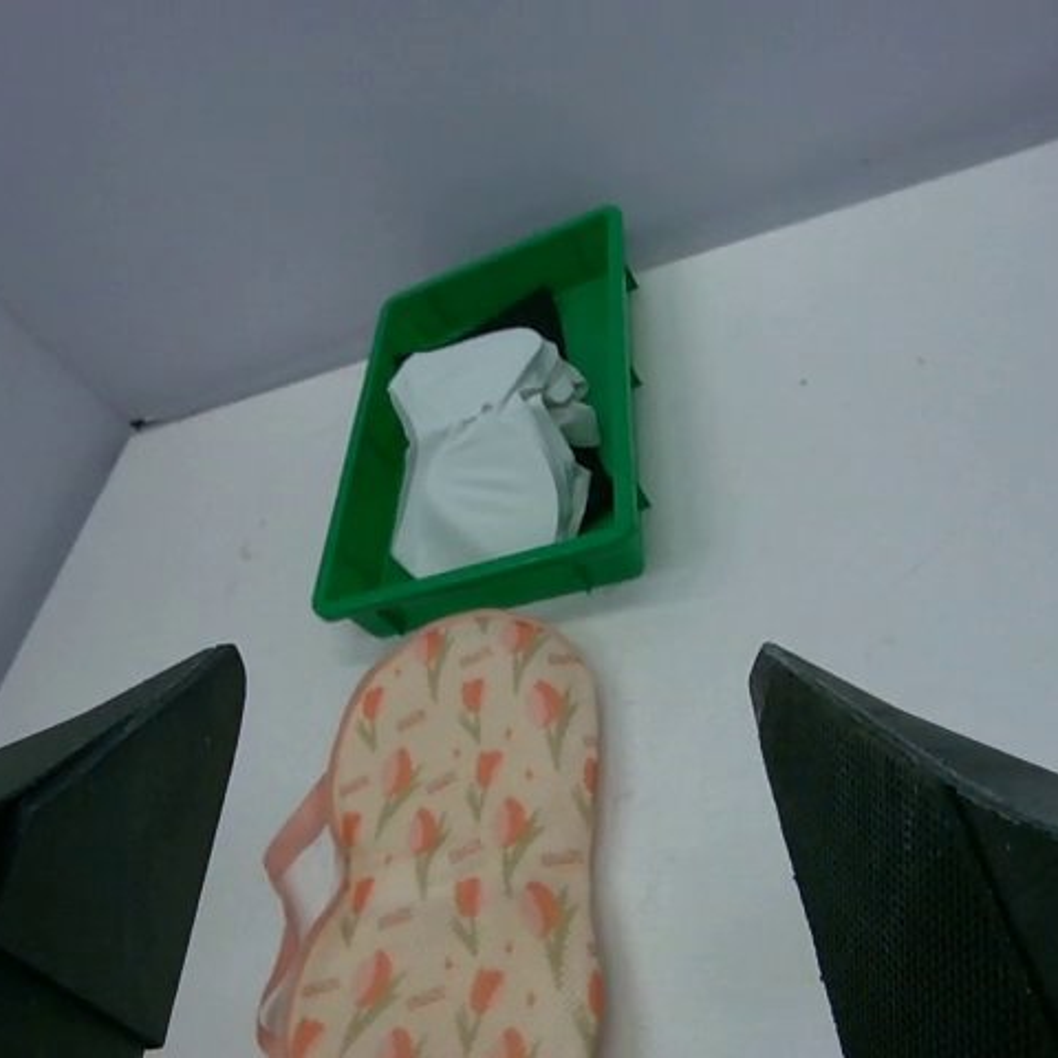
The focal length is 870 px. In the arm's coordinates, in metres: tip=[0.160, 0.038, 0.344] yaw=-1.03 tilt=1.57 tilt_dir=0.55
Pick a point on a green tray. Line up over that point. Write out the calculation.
Green tray: at (481, 591)
Spot straight below the gripper: (846, 1011)
Offset right in the image ~ -0.173 m
Offset up in the image ~ 0.268 m
Image right, in the arm's axes = (cos(yaw), sin(yaw)) = (cos(-1.03), sin(-1.03)) = (0.515, -0.857)
Image up, in the arm's axes = (-sin(yaw), cos(yaw)) = (0.857, 0.515)
Move = offset right * image right + offset up * image up = -0.173 * (0.515, -0.857) + 0.268 * (0.857, 0.515) = (0.141, 0.286) m
New position = tip + move = (0.160, 0.038) + (0.141, 0.286) = (0.301, 0.324) m
Length of the move = sqrt(0.141**2 + 0.286**2) = 0.319 m
Already lined up (within 0.02 m)? 0.319 >= 0.02, so no
